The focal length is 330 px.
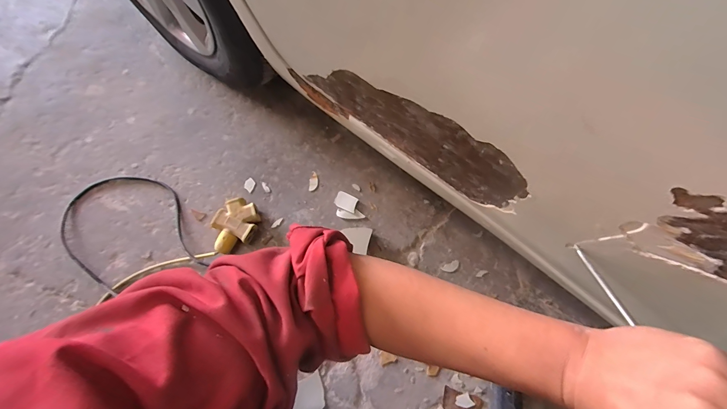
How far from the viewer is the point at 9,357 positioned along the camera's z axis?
16.1 cm

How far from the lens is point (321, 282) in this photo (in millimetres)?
247

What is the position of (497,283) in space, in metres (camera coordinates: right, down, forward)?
(0.274, 0.161, 0.685)

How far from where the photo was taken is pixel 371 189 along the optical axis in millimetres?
742

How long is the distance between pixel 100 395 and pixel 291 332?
0.104m

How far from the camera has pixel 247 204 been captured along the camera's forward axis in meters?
0.695

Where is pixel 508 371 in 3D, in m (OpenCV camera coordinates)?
(0.100, 0.116, 0.232)

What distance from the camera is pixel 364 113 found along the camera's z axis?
1.319 ft

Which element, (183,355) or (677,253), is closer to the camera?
(183,355)

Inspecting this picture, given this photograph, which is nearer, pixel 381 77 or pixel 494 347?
pixel 494 347

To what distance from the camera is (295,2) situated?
48.0 cm

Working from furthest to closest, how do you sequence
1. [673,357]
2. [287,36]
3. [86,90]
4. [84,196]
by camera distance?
1. [86,90]
2. [84,196]
3. [287,36]
4. [673,357]

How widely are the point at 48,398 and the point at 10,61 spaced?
1.113 metres

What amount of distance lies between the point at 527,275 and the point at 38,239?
100.9 centimetres

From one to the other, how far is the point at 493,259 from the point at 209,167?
0.658 metres

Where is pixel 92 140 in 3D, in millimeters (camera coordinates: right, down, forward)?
(-612, -144, 756)

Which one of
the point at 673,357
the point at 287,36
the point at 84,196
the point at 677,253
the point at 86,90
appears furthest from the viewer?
the point at 86,90

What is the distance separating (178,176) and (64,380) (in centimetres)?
67.1

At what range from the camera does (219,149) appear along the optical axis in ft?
2.546

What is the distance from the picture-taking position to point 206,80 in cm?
82.9

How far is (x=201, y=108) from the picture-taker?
31.37 inches

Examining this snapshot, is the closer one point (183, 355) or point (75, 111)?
point (183, 355)

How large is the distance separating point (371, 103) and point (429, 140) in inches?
3.09
